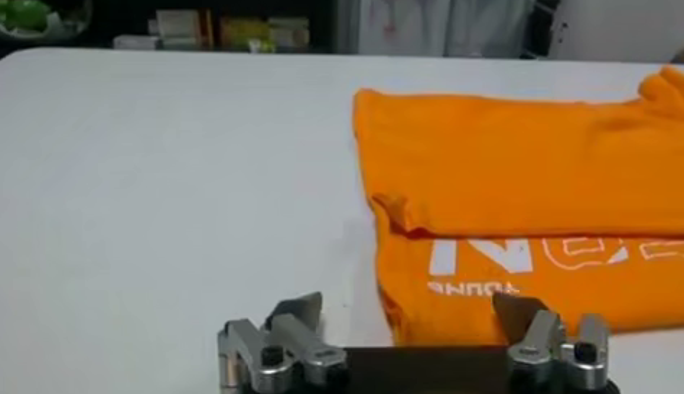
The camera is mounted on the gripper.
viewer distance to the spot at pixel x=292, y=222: 296mm.
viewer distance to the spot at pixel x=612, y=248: 277mm.
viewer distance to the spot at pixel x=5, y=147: 368mm.
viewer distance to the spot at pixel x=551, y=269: 261mm.
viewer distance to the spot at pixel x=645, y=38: 1995mm.
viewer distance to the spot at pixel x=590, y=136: 403mm.
